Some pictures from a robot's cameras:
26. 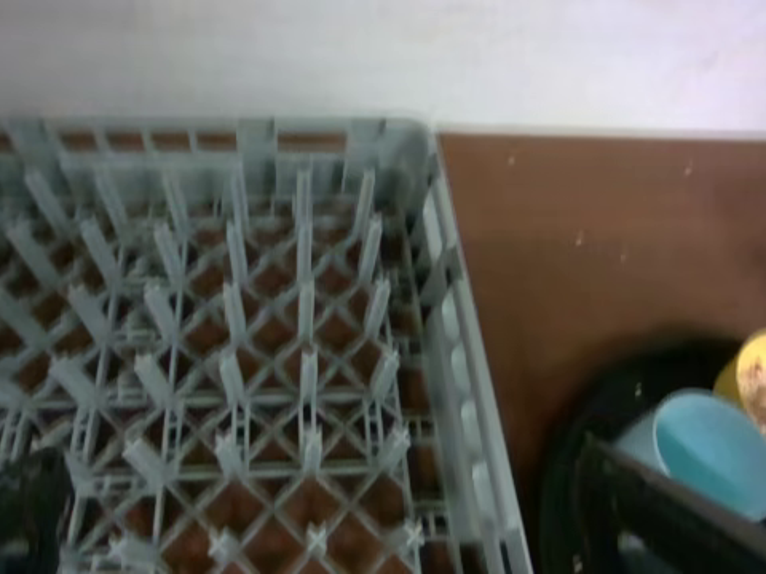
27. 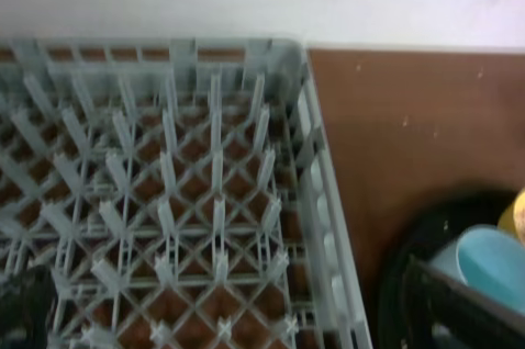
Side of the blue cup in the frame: right.
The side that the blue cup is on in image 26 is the right.
